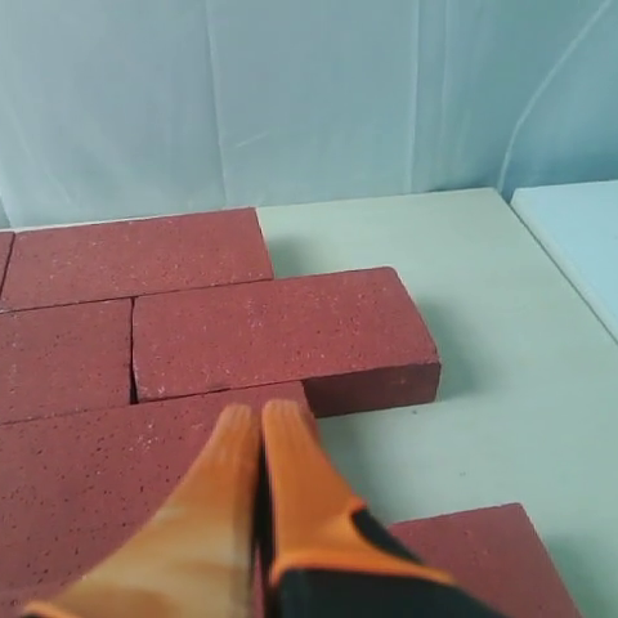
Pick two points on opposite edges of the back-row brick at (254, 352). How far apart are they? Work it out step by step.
True size: about 23.2 cm
Opposite edges: (134, 366), (428, 333)
Size in the image = sqrt((428 - 134)^2 + (366 - 333)^2) = 296 px
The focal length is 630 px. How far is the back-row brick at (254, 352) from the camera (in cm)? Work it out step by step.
Depth = focal length * true size / size in the image = 630 * 23.2 / 296 = 49.4 cm
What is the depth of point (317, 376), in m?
0.47
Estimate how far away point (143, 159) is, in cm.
69.7
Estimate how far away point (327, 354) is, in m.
0.49
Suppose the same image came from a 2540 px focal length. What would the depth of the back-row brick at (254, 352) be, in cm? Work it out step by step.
Depth = focal length * true size / size in the image = 2540 * 23.2 / 296 = 199.1 cm
